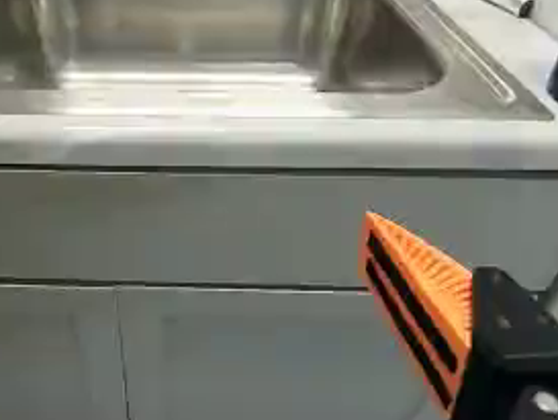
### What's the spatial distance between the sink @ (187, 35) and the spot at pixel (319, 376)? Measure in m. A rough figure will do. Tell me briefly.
Estimated: 0.55 meters.

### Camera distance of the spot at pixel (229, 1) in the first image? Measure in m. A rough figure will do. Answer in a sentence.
The spot at pixel (229, 1) in the first image sits about 0.76 meters away.

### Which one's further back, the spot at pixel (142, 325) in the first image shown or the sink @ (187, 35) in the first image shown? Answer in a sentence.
I'd go with the sink @ (187, 35) in the first image shown.

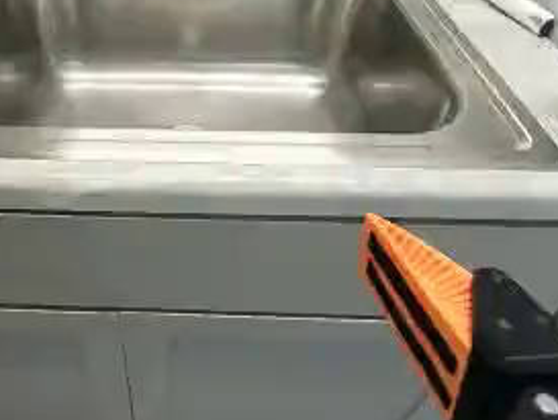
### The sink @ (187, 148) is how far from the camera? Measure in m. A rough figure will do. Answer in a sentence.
The sink @ (187, 148) sits about 0.41 meters away.

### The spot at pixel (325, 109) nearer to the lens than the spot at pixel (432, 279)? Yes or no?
no

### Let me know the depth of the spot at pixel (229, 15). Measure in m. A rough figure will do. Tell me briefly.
Around 0.75 meters.

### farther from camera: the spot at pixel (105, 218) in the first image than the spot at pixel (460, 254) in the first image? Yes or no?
no

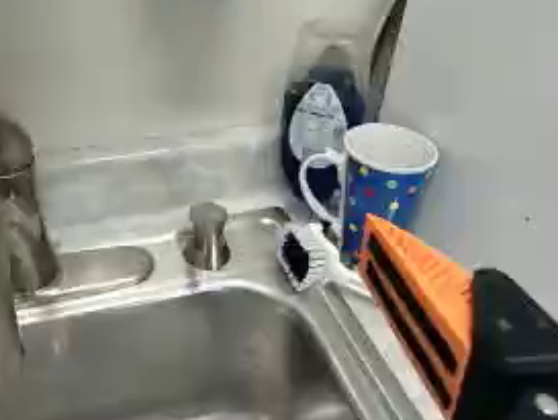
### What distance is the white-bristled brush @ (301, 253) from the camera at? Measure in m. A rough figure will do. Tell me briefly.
0.54 meters.

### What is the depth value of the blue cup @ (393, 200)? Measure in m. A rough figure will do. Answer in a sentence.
I'd say 0.52 meters.

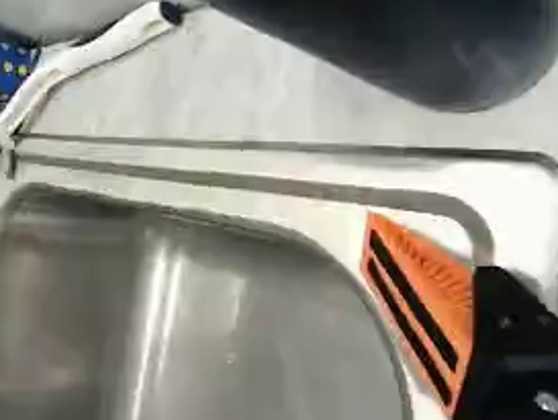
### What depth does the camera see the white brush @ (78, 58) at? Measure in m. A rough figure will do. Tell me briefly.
Maybe 0.35 meters.

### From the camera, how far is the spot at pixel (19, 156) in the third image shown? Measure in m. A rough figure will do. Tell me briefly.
Somewhere near 0.39 meters.

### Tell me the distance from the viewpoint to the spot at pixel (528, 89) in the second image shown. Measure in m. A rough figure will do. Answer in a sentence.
The depth is 0.53 meters.

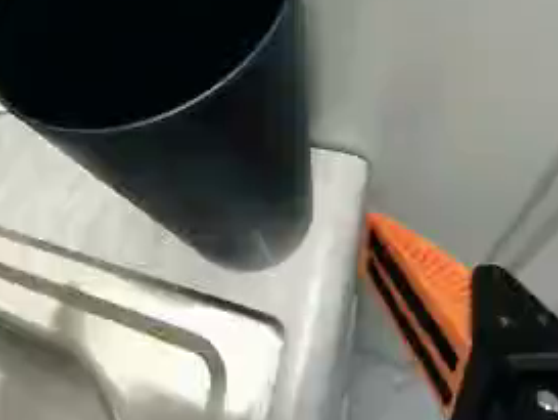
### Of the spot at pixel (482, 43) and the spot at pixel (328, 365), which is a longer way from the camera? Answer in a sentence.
It would be the spot at pixel (328, 365).

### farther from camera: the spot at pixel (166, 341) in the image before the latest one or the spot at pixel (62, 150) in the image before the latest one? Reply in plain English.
Probably the spot at pixel (166, 341) in the image before the latest one.

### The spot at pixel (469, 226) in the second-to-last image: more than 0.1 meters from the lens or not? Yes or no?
yes

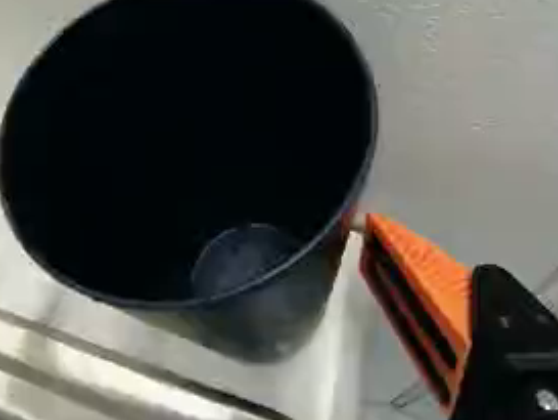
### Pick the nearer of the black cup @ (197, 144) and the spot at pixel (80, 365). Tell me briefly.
The black cup @ (197, 144), by the look of it.

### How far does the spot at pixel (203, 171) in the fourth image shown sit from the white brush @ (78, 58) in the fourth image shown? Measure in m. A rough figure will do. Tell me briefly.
Approximately 0.15 meters.

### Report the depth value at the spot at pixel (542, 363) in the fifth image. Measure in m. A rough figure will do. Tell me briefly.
Around 0.13 meters.

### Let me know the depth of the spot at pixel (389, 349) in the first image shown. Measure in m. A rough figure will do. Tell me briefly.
Somewhere near 0.69 meters.

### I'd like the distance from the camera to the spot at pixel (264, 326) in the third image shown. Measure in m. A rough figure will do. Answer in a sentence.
The spot at pixel (264, 326) in the third image shown sits about 0.56 meters away.

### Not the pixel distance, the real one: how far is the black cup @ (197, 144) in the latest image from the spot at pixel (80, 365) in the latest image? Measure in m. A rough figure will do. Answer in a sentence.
It comes to 0.14 meters.

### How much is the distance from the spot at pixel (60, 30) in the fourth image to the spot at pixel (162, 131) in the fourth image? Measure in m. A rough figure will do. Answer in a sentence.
It's about 0.18 meters.

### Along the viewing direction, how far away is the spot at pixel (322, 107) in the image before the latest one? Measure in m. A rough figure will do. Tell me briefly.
Somewhere near 0.24 meters.

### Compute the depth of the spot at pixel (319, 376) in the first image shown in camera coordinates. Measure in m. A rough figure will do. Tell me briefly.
Maybe 0.73 meters.

